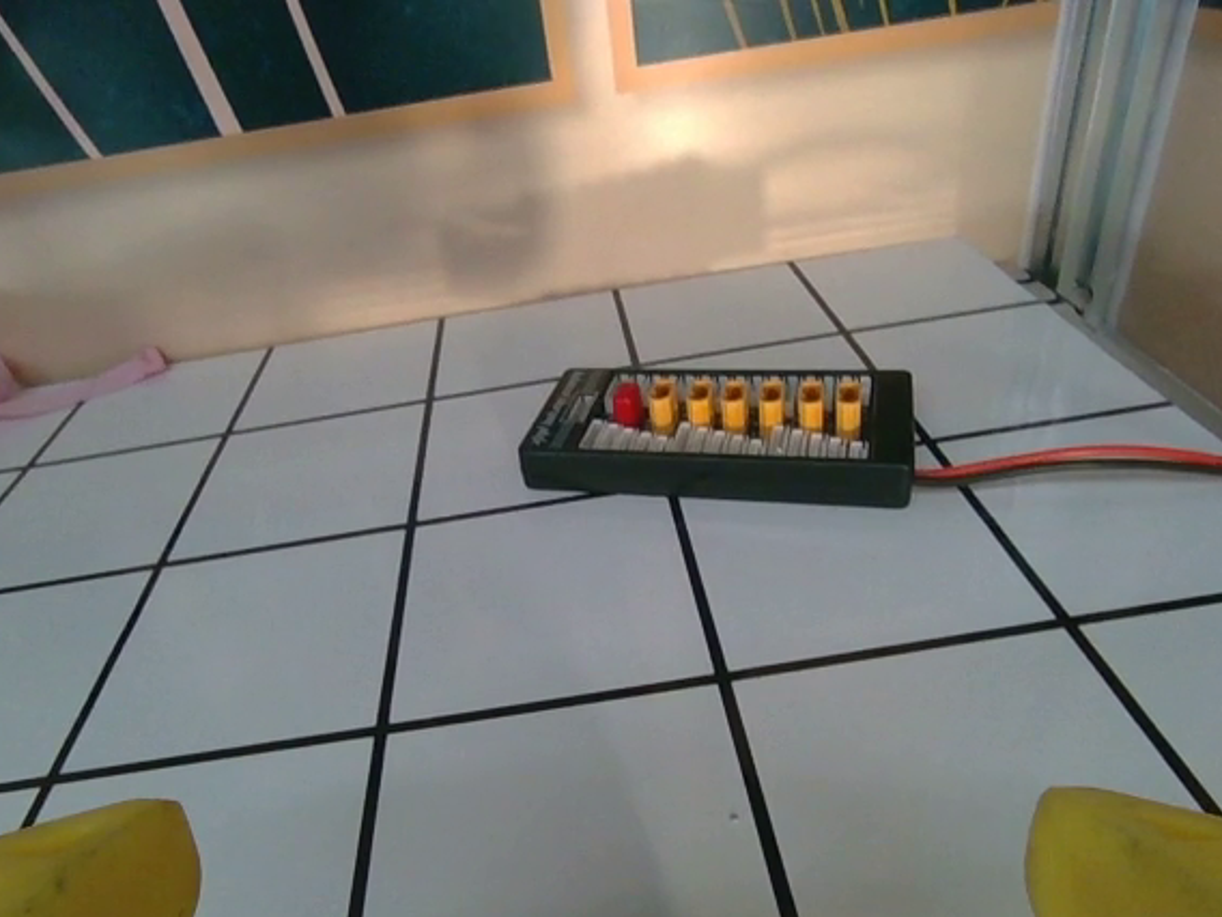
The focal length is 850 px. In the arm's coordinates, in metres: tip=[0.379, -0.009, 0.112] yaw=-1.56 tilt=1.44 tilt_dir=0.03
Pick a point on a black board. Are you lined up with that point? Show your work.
Black board: pixel (717, 431)
Where the gripper would land if lowered straight down: below the image
Error right in the image ~ 0.036 m
Error up in the image ~ 0.223 m
Image right, in the arm's axes = (cos(yaw), sin(yaw)) = (cos(-1.56), sin(-1.56)) = (0.011, -1.000)
Image up, in the arm's axes = (-sin(yaw), cos(yaw)) = (1.000, 0.011)
Move = error right * image right + error up * image up = 0.036 * (0.011, -1.000) + 0.223 * (1.000, 0.011) = (0.223, -0.034) m
Target = tip + move = (0.379, -0.009) + (0.223, -0.034) = (0.602, -0.043) m
Distance to move = sqrt(0.223**2 + (-0.034)**2) = 0.226 m
Lined up (within 0.02 m)? 0.226 >= 0.02, so no
